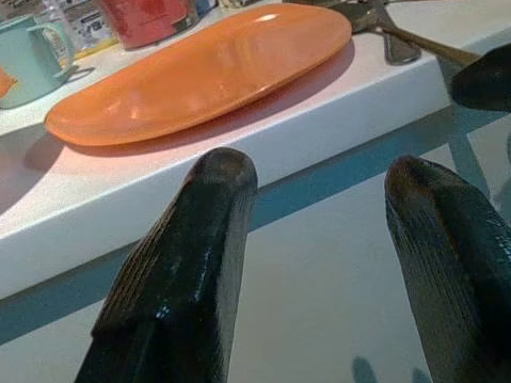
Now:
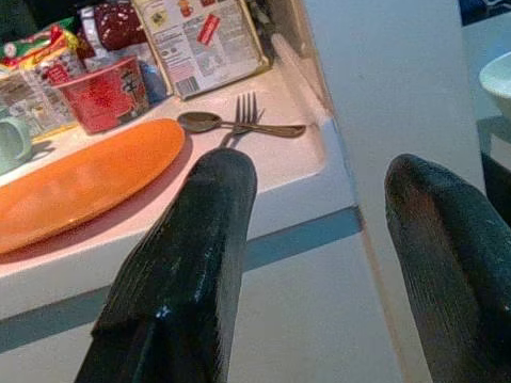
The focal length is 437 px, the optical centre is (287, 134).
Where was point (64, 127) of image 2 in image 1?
[85, 51]
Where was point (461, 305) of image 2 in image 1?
on the gripper
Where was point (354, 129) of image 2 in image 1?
out of view
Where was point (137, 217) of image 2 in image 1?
[348, 75]
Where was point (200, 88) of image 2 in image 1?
out of view
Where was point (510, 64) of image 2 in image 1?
out of view
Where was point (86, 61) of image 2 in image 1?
out of view
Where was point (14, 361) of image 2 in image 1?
hidden
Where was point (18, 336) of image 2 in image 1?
hidden
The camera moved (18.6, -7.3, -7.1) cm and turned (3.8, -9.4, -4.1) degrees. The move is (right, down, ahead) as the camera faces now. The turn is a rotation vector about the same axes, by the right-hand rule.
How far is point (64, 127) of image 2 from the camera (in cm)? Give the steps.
In image 1: (85, 51)
Lens distortion: small
Without the rotation = (85, 51) rotated by (-3.8, 9.4, 4.1) degrees = (173, 74)
Parallax in x = 173 − 64 = 109 px
Pixels from centre = 173 − 287 = -114 px
Depth = (focal length × move right − pixels from centre × move ahead) ÷ parallax = (437 × 18.6 − (-114) × (-7.1)) ÷ 109 = (8128.2 − 809.4) ÷ 109 = 7318.8 ÷ 109 = 67.1 cm
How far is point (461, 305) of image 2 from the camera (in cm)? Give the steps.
In image 1: it moves with the camera, so can't triangulate
Depth ≈ 6.2 cm
